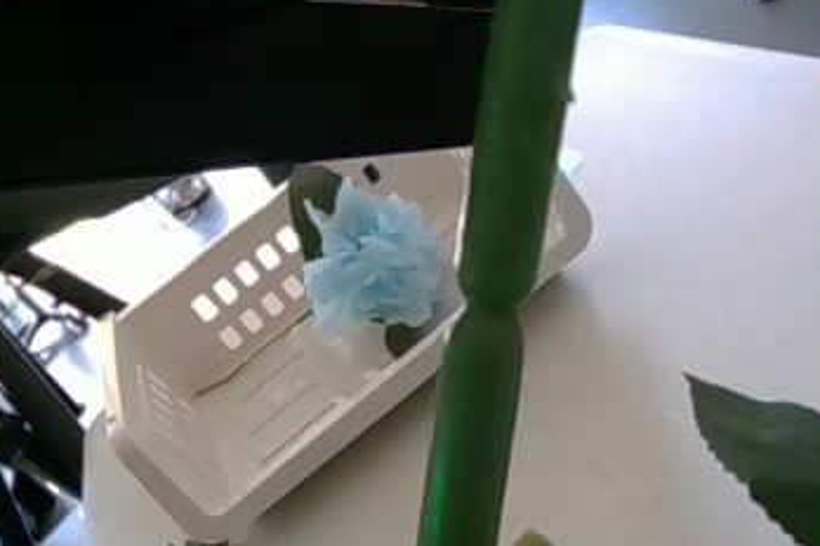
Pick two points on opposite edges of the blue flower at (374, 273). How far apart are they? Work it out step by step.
Actual span ≈ 10.3 cm
Edge pixels: (368, 194), (378, 321)
Apparent span = √((378 − 368)² + (321 − 194)²) = 127 px
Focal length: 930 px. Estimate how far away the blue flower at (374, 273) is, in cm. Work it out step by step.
Depth = focal length × actual span / apparent span = 930 × 10.3 / 127 = 75.4 cm
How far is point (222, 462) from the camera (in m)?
0.750
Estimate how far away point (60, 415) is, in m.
1.076
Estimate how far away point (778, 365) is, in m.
0.511
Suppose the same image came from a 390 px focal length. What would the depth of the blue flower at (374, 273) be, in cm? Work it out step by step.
Depth = focal length × actual span / apparent span = 390 × 10.3 / 127 = 31.6 cm
